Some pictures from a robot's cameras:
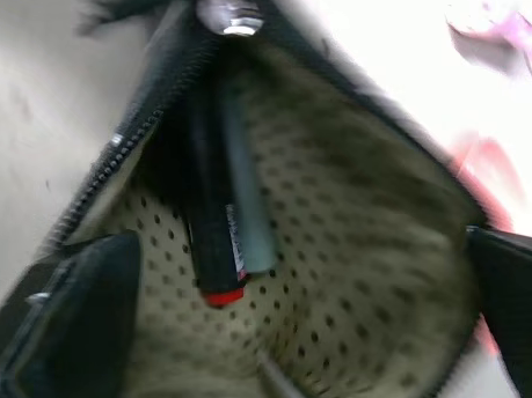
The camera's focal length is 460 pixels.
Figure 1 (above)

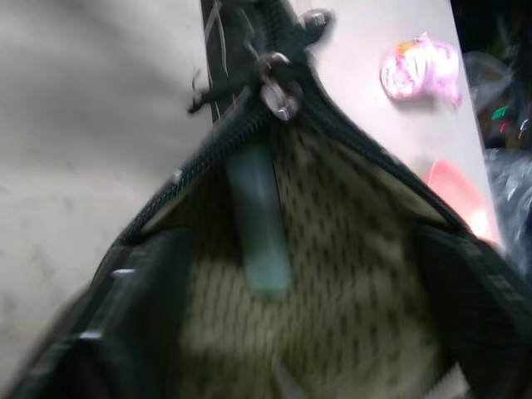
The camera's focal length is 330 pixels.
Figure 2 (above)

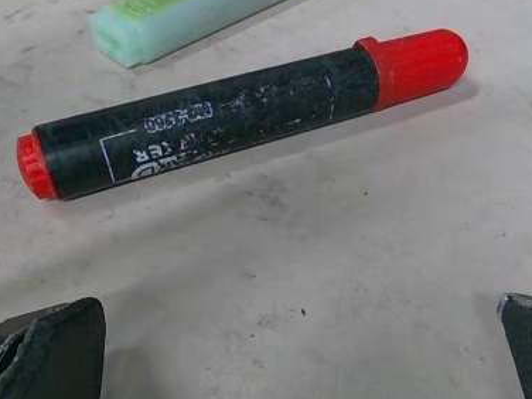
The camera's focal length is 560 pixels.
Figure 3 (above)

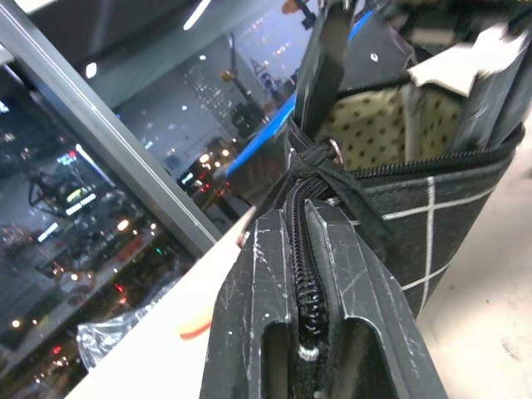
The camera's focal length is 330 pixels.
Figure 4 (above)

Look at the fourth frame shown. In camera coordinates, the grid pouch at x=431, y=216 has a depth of 12.6 cm.
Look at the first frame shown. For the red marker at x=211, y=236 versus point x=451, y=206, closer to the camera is point x=451, y=206.
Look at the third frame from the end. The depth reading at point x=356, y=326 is 10.1 cm.
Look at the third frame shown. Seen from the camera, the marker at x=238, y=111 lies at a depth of 13.7 cm.
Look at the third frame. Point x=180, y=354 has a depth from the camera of 10.2 cm.
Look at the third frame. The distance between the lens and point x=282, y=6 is 20.1 cm.
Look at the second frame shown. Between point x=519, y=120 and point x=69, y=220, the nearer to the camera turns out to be point x=69, y=220.
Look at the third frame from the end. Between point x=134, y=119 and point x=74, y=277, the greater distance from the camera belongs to point x=134, y=119.
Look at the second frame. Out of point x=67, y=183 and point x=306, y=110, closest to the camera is point x=306, y=110.
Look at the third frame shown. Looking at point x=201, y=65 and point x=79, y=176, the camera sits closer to point x=79, y=176.
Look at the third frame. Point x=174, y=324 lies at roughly 10.6 cm from the camera.
